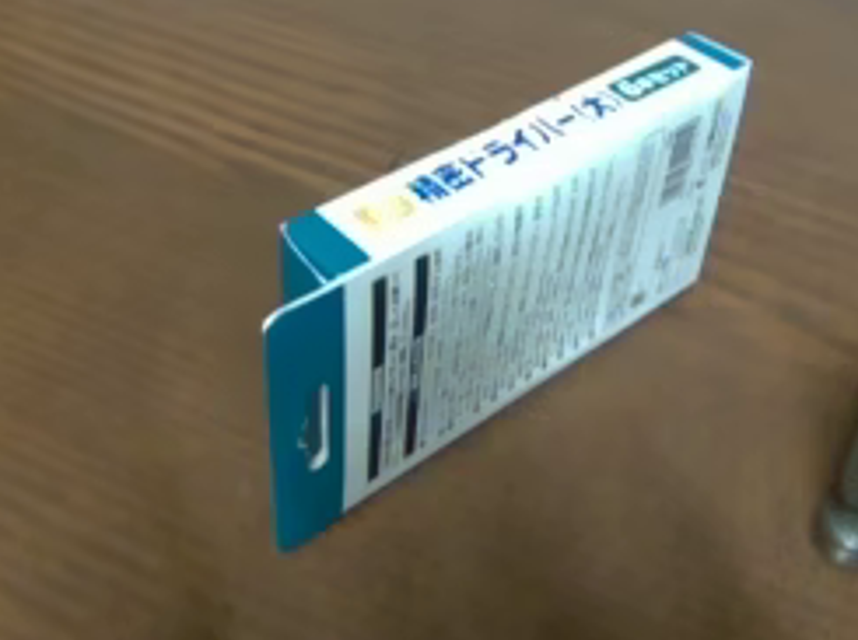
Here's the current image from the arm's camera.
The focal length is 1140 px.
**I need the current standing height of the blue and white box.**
Its top is 7.8 cm up.

